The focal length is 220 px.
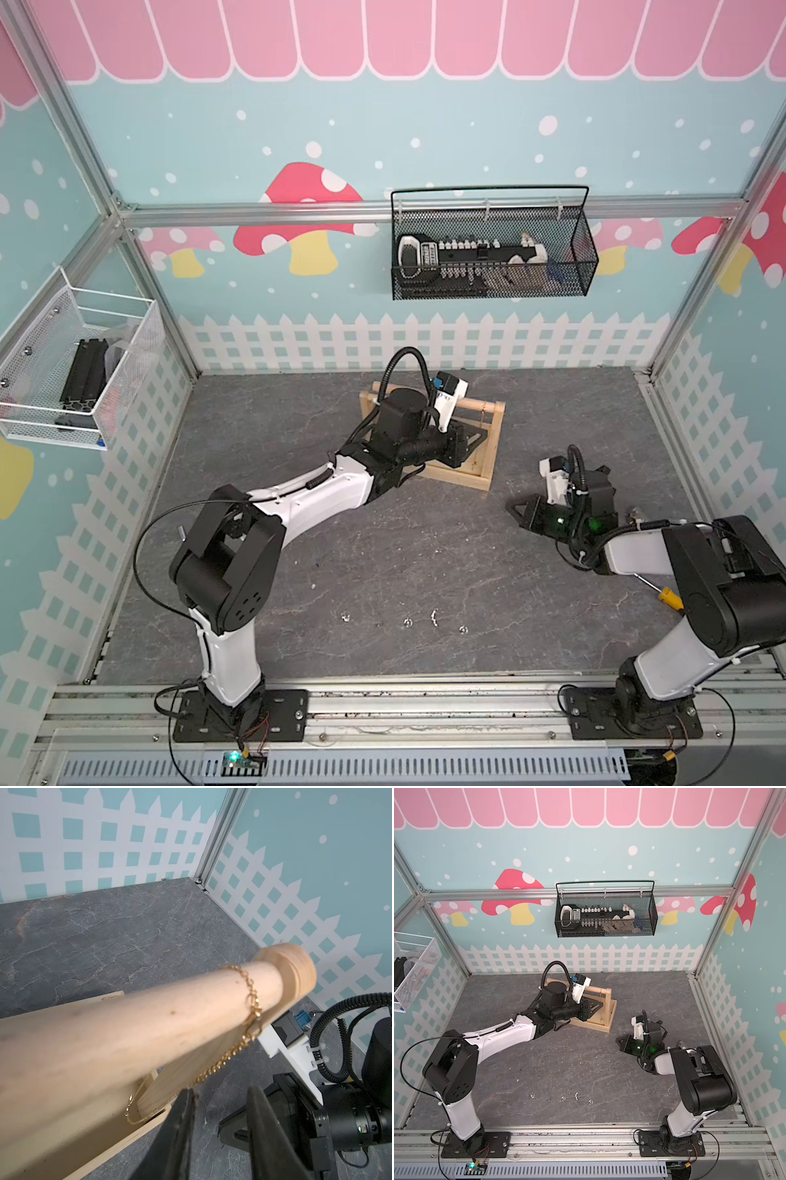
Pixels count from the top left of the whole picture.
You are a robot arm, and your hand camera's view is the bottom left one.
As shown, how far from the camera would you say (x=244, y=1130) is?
0.24 metres

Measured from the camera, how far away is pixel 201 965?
0.43m

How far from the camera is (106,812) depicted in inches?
14.63

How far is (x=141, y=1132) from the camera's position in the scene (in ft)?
0.71

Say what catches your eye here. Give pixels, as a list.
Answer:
- gold necklace (253, 994)

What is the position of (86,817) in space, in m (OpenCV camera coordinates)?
(-0.170, -0.247, 0.357)

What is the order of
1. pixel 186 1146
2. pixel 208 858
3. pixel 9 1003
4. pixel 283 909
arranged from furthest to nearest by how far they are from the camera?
pixel 208 858
pixel 283 909
pixel 9 1003
pixel 186 1146

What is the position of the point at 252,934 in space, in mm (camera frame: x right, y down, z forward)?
(172, -140, 642)

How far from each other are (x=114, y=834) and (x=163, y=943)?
0.20m

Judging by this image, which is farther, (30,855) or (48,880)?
(48,880)

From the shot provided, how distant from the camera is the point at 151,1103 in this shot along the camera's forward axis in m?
0.22

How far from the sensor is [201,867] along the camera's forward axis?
63.7 centimetres

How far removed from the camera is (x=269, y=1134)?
0.07 m

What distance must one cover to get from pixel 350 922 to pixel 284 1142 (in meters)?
0.54

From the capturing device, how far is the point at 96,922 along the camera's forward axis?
1.274ft

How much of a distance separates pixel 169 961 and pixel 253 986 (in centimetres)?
34.6

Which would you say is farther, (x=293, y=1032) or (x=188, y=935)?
(x=188, y=935)

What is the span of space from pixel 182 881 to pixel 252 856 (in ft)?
0.63
